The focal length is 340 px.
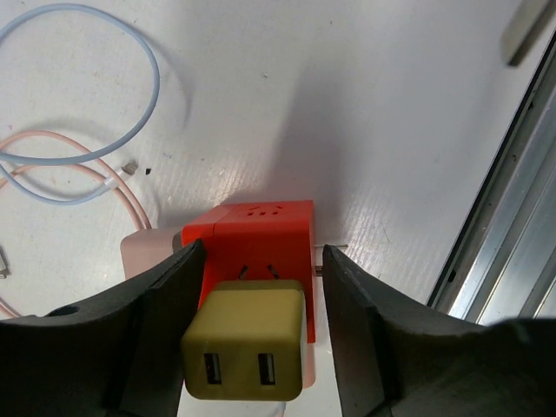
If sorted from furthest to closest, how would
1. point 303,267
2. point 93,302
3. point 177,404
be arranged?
point 303,267 > point 177,404 > point 93,302

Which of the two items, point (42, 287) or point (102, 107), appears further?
point (42, 287)

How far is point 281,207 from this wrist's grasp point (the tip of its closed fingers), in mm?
42

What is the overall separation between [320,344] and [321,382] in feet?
0.10

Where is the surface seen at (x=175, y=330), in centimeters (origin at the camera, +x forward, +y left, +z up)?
(10.9, 3.3, -3.9)

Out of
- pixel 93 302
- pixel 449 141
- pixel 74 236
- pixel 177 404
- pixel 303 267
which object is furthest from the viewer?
pixel 74 236

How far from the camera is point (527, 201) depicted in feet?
0.62

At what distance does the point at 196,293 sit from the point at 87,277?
0.13 meters

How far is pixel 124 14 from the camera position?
192mm

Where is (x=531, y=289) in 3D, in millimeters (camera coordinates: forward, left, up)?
(200, -152, -47)

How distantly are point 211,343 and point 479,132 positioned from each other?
17.8 centimetres

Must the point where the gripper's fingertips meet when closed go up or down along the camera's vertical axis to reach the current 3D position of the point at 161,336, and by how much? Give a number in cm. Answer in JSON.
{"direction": "down", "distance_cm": 1.8}

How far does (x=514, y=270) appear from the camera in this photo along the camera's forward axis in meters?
0.20

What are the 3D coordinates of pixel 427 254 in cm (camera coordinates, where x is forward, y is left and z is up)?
(20.4, -9.1, -2.7)

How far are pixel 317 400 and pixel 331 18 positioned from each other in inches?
9.44

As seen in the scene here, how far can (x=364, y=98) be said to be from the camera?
0.19 m

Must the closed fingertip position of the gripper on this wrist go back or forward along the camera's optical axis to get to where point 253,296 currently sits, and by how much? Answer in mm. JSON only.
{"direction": "back", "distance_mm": 21}

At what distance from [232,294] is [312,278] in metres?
0.04

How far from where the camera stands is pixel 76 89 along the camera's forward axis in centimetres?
20.4

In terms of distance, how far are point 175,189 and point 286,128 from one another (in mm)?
78

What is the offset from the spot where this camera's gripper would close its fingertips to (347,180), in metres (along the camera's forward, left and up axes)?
(0.050, -0.048, 0.036)

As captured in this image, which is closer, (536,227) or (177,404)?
(177,404)

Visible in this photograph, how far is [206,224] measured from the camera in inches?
5.95

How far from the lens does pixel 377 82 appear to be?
0.19 m

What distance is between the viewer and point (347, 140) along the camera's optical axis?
0.639 ft

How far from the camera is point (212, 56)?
19.2cm

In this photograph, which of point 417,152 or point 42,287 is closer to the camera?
point 417,152
